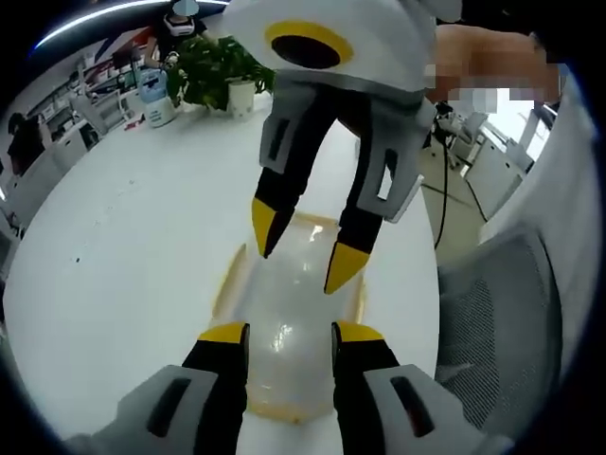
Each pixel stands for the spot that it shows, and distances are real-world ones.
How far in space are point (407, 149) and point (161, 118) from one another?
744 mm

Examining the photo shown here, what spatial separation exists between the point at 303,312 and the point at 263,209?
5.27 inches

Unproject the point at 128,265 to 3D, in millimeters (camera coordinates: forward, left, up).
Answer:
(214, 254, -53)

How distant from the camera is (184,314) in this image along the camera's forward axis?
0.629 ft

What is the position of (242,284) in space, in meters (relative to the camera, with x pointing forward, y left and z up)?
(0.225, 0.066, -0.065)

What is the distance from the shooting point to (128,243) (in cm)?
23.6

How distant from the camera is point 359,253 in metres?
0.112

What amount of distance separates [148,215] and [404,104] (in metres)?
0.370

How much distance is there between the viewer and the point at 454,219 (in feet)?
4.859

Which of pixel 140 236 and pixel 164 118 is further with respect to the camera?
pixel 164 118

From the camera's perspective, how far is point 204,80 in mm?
390

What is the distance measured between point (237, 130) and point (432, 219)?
1.636m

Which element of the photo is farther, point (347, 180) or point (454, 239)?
point (454, 239)

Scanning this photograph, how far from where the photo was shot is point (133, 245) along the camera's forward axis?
23.6cm

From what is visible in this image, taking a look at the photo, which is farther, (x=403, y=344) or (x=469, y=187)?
(x=469, y=187)

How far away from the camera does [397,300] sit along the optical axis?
226mm

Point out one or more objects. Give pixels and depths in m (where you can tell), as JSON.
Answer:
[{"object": "white table", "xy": [114, 237]}, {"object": "blue-and-white jar", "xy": [156, 95], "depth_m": 0.421}, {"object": "clear container", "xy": [289, 332]}, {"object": "grey mesh chair", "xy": [502, 322]}, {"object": "potted plant", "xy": [222, 71], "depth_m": 0.377}]

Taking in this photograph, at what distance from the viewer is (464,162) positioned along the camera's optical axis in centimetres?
217.2
